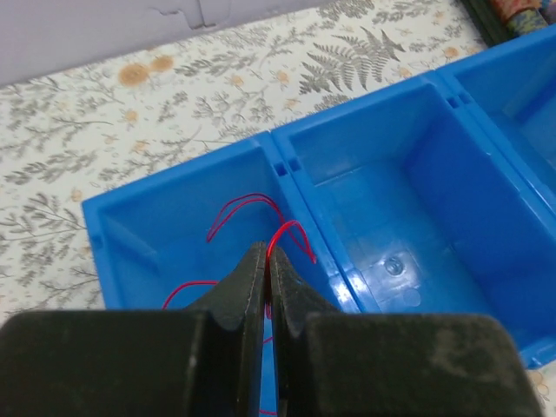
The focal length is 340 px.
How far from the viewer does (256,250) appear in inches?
5.21

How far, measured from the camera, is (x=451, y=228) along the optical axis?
0.33 meters

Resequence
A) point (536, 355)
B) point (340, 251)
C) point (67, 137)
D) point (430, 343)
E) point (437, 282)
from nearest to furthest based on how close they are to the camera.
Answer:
point (430, 343) < point (340, 251) < point (536, 355) < point (437, 282) < point (67, 137)

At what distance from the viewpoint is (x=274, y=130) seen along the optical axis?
10.49 inches

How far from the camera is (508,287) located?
11.20 inches

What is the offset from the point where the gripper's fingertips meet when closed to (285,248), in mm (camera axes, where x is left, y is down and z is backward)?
(-15, 19, -189)

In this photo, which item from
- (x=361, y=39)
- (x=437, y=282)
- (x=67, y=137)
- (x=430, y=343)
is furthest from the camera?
(x=361, y=39)

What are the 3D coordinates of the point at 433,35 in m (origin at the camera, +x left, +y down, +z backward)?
(-0.218, -0.237, -0.453)

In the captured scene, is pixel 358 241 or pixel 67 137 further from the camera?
pixel 67 137

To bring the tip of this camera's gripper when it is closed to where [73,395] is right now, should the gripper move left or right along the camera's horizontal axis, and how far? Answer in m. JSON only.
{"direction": "left", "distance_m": 0.016}

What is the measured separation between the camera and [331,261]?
0.23 meters

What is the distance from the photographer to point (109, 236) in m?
0.25

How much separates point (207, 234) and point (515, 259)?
27.1 cm

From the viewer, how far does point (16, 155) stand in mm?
401

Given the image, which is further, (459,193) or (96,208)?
(459,193)

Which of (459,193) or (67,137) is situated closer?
(459,193)

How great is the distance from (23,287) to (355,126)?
1.178 ft

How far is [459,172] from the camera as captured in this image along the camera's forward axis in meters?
0.29

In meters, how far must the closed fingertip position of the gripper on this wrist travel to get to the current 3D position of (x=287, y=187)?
0.10

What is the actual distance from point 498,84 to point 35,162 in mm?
509

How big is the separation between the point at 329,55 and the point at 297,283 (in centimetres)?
42.0

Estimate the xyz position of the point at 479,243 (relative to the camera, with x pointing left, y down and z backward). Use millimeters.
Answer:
(-183, 28, -298)

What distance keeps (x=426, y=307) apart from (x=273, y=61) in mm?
344

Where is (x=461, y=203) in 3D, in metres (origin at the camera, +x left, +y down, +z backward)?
(-0.170, -0.007, -0.301)

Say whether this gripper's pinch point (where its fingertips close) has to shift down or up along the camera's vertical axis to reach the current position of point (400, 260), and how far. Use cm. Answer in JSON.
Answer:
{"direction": "down", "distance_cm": 3.0}

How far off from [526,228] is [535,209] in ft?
0.06

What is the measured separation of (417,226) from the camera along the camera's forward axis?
13.68 inches
